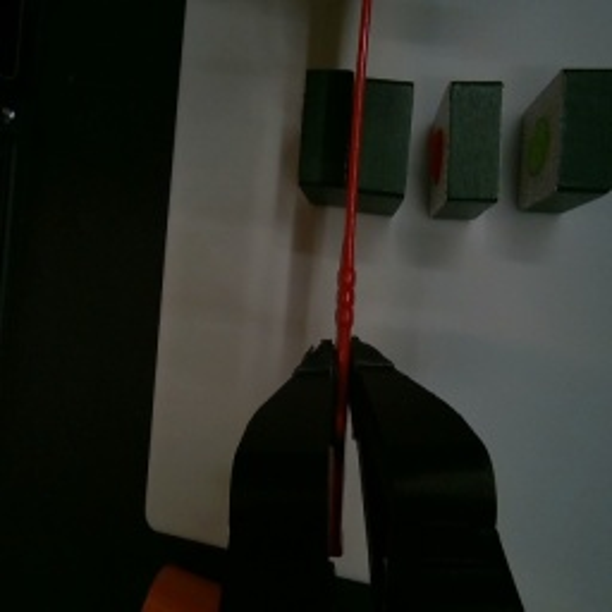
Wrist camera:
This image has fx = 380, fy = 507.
(1) Could you tell me how far apart the spot at column 56, row 323 and the knife located at column 352, row 211 really are? Tell me briefly.
Solution: Around 19.0 cm.
(2) Could you tell me how far apart the spot at column 175, row 512 and the spot at column 328, row 307 really are? Tell me briefly.
Solution: Around 12.2 cm.
(3) Could you tell me how far apart the spot at column 323, row 448 and the spot at column 455, row 386 really are? Tell me briefly.
Solution: Around 14.1 cm.
(4) Could you tell me how far apart the spot at column 209, row 426 and the spot at column 400, row 147 really are? Tell me briefly.
Solution: Around 14.7 cm.
(5) Distance of the knife located at column 352, row 211 from the lens? Tell me briefly.
Solution: It's about 12.3 cm away.
(6) Which is nearer in depth, the spot at column 56, row 323 or the spot at column 323, row 448? Tell me briefly.
Solution: That's the spot at column 323, row 448.
